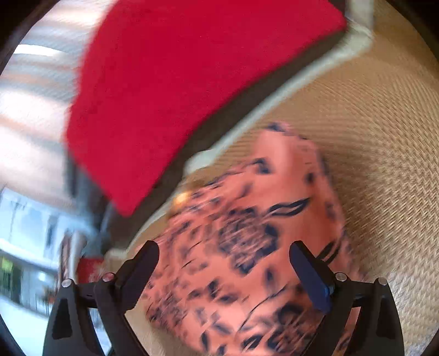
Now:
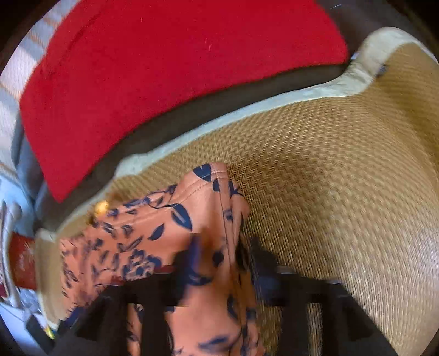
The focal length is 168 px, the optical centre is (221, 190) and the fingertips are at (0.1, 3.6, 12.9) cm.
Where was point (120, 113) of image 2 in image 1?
[177, 117]
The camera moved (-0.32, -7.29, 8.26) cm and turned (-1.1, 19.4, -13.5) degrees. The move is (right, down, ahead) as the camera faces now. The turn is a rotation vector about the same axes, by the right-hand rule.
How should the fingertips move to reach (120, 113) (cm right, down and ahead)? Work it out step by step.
Same point in image 1: (177, 117)
Lens distortion: too large to triangulate
Estimated depth ~ 18.9 cm
Right of the camera ~ -14.3 cm
Down from the camera ~ -10.8 cm
From the fingertips = (right, down, depth) - fingertips = (-14.3, -10.8, 18.9) - (0.1, 3.6, 12.9) = (-14.4, -14.4, 6.0) cm
Between the fingers? no
